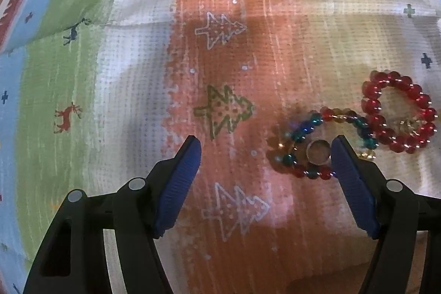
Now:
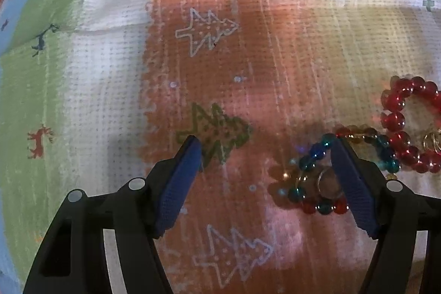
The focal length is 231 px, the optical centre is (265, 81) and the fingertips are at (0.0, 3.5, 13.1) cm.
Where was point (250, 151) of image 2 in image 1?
[253, 124]
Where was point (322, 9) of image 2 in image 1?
[314, 16]
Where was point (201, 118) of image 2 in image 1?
[215, 96]
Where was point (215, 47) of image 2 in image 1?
[227, 42]
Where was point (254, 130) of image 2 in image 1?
[257, 108]
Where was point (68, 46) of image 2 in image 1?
[101, 37]
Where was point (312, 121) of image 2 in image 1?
[303, 104]
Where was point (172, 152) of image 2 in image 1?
[189, 122]
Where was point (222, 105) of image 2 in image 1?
[232, 87]
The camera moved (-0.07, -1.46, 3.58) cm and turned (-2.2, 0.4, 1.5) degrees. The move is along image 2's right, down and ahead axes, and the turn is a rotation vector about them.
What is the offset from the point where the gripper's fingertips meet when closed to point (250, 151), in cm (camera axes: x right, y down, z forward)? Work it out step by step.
In image 1: (253, 124)
Lens distortion: small
Corrected for the turn = (253, 124) rotated by (2.2, -0.4, -1.5) degrees = (252, 115)
Disparity in y = 115 - 151 = -36 px
Pixels from centre = 115 - 81 = 34 px
Depth = (focal length · move down - pixels from centre · move ahead) / disparity = (231 · (-1.46) - 34 · 3.58) / (-36) = (-337.26 - 121.72) / (-36) = -458.98 / (-36) = 12.7 cm
Right of the camera = (x - centre x) · depth / focal length = (250 - 265) · 12.7 / 231 = -0.8 cm
Down from the camera = (y - centre y) · depth / focal length = (151 - 81) · 12.7 / 231 = 3.8 cm
Offset = (right, down, depth) - fingertips = (-0.8, 3.8, 12.7) - (0.0, 3.5, 13.1) = (-0.8, 0.3, -0.4) cm
Between the fingers? yes
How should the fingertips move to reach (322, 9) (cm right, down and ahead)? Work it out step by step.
In image 1: (314, 16)
Lens distortion: small
Corrected for the turn = (314, 16) rotated by (2.2, -0.4, -1.5) degrees = (311, 5)
Disparity in x = 311 - 322 = -11 px
Pixels from centre = 311 - 265 = 46 px
Depth = (focal length · move right - pixels from centre · move ahead) / disparity = (231 · (-0.07) - 46 · 3.58) / (-11) = (-16.17 - 164.68) / (-11) = -180.85 / (-11) = 16.4 cm
Right of the camera ≈ 4.3 cm
Down from the camera ≈ -5.4 cm
Offset = (right, down, depth) - fingertips = (4.3, -5.4, 16.4) - (0.0, 3.5, 13.1) = (4.3, -8.9, 3.3) cm
Between the fingers? no
